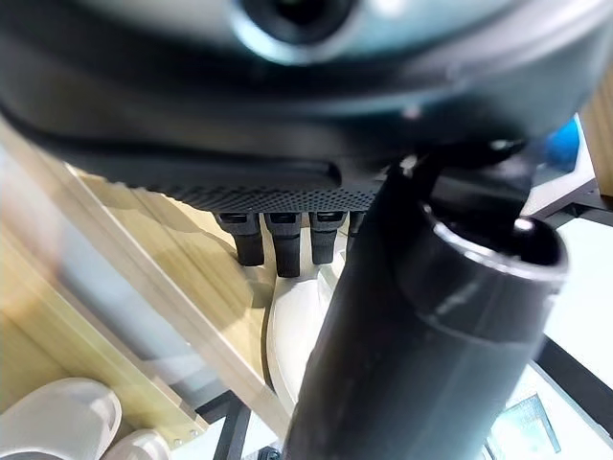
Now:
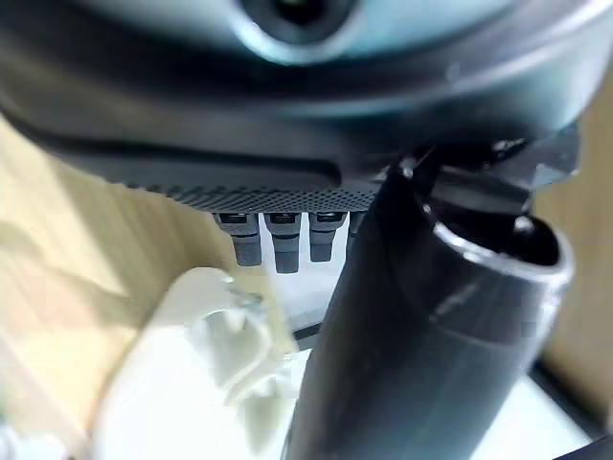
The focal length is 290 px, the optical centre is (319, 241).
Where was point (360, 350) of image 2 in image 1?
on the gripper
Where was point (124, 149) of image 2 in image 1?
on the gripper
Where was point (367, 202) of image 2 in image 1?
on the gripper
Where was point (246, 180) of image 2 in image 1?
on the gripper
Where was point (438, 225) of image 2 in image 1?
on the gripper
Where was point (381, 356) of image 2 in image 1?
on the gripper
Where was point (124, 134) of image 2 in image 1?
on the gripper
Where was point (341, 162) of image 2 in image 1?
on the gripper
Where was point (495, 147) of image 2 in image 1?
on the gripper
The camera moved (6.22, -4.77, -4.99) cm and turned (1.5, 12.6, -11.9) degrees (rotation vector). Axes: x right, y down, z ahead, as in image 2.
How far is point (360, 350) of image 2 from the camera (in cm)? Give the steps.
Match in image 1: it moves with the camera, so can't triangulate
Depth ≈ 6.6 cm
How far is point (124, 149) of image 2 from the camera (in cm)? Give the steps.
Match in image 1: it moves with the camera, so can't triangulate
Depth ≈ 5.9 cm
